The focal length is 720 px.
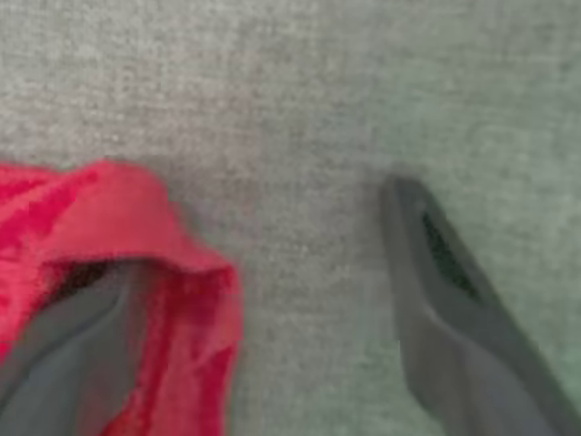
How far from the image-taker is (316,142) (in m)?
0.111

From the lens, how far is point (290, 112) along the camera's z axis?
0.363 feet

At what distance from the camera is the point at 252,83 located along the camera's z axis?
11.0cm

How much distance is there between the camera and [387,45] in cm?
10.7

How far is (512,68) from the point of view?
10.5 centimetres

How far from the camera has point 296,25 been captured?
10.8cm

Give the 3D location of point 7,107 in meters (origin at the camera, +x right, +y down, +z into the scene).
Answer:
(-0.049, -0.019, 0.119)

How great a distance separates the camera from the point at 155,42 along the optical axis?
112 mm

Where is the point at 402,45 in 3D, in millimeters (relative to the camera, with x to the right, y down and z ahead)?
(17, -26, 106)

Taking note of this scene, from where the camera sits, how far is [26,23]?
11.5 cm

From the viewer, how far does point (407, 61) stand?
4.20 inches
